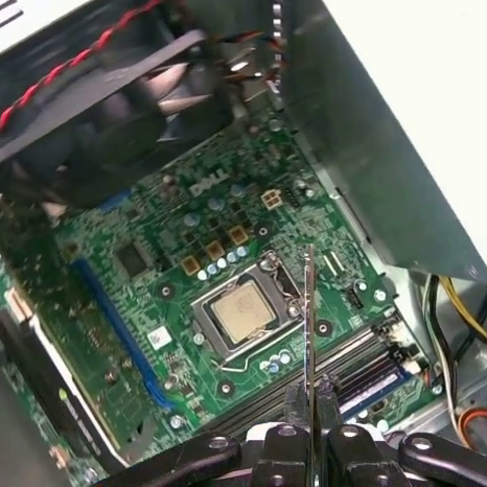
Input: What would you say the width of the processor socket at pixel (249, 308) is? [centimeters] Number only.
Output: 4.5
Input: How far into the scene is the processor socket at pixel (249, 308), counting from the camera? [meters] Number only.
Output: 0.265
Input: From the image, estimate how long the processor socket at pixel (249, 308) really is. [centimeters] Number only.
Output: 6.6
